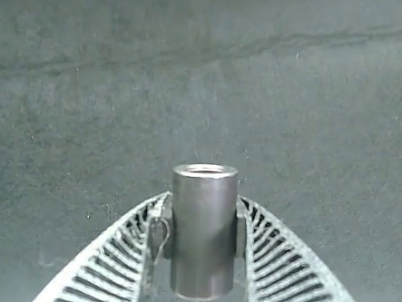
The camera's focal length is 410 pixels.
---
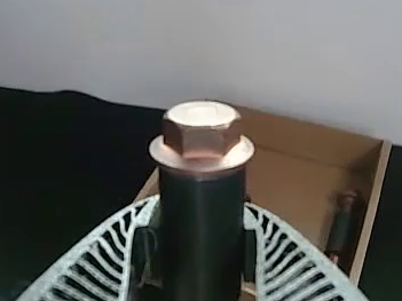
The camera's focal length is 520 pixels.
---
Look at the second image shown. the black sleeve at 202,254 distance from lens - 120 mm
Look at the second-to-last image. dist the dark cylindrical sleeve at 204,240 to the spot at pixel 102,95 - 224 mm
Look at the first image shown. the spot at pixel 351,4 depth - 378 mm
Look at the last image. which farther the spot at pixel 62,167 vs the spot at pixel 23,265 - The spot at pixel 62,167
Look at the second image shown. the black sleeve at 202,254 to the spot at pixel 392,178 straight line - 346 mm
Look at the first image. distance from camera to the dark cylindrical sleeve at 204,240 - 120 mm
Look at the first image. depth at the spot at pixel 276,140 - 320 mm
